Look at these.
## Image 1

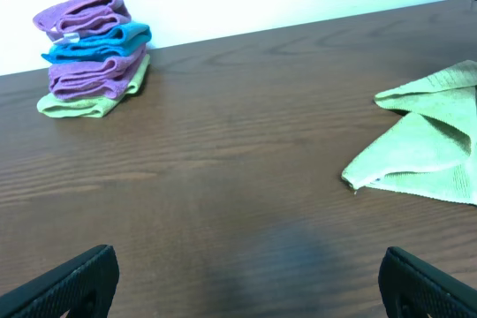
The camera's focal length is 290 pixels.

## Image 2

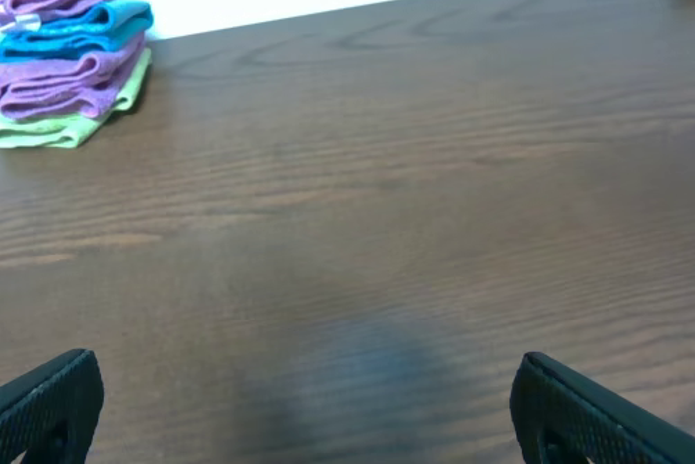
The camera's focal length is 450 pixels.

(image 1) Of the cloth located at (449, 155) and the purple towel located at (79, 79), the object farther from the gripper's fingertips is the purple towel.
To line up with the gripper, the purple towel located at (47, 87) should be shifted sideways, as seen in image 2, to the right.
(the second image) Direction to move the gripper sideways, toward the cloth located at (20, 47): left.
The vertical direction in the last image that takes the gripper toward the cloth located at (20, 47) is up.
